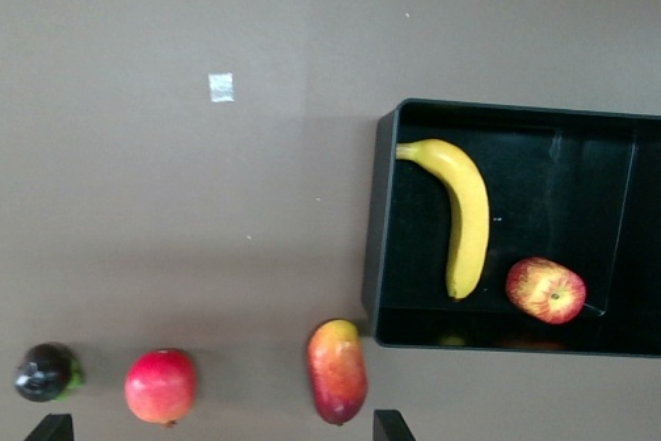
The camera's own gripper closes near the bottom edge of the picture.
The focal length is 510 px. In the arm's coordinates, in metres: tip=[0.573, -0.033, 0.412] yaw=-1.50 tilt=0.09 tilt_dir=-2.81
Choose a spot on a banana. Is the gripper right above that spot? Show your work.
Banana: pixel (442, 159)
Going straight down, the gripper lands at: (241, 223)
Gap right in the image: about 0.214 m
Gap up in the image: about 0.069 m
Image right, in the arm's axes = (cos(yaw), sin(yaw)) = (cos(-1.50), sin(-1.50)) = (0.071, -0.997)
Image up, in the arm's axes = (-sin(yaw), cos(yaw)) = (0.997, 0.071)
Move = gap right * image right + gap up * image up = 0.214 * (0.071, -0.997) + 0.069 * (0.997, 0.071) = (0.084, -0.208) m
Target = tip + move = (0.573, -0.033) + (0.084, -0.208) = (0.657, -0.241) m
Length of the move = sqrt(0.084^2 + (-0.208)^2) = 0.224 m
Lined up (within 0.02 m)? 0.224 >= 0.02, so no
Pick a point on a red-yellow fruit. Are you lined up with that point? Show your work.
Red-yellow fruit: pixel (335, 349)
Going straight down, the gripper lands at: (241, 223)
Gap right in the image: about 0.100 m
Gap up in the image: about -0.135 m
Image right, in the arm's axes = (cos(yaw), sin(yaw)) = (cos(-1.50), sin(-1.50)) = (0.071, -0.997)
Image up, in the arm's axes = (-sin(yaw), cos(yaw)) = (0.997, 0.071)
Move = gap right * image right + gap up * image up = 0.100 * (0.071, -0.997) + (-0.135) * (0.997, 0.071) = (-0.127, -0.109) m
Target = tip + move = (0.573, -0.033) + (-0.127, -0.109) = (0.446, -0.142) m
Length of the move = sqrt((-0.127)^2 + (-0.109)^2) = 0.167 m
Lined up (within 0.02 m)? 0.167 >= 0.02, so no
